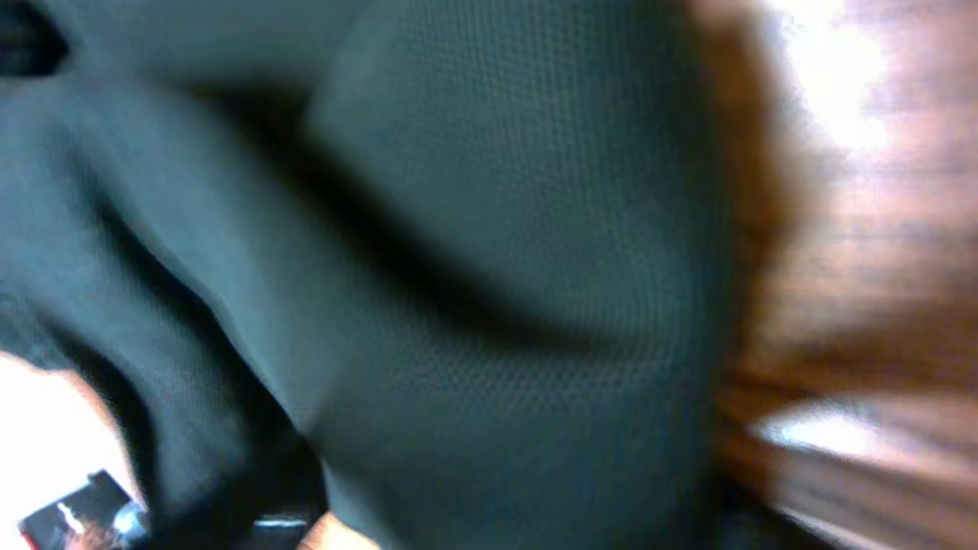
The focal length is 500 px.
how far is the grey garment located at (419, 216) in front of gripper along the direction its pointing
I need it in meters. The grey garment located at (419, 216) is 0.013 meters ahead.
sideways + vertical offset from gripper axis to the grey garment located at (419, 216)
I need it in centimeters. In the gripper's frame, pointing the fingers straight at the grey garment located at (419, 216) calls for a shift of 1.2 centimeters to the left and 4.3 centimeters up.
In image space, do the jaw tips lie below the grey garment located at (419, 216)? Yes.
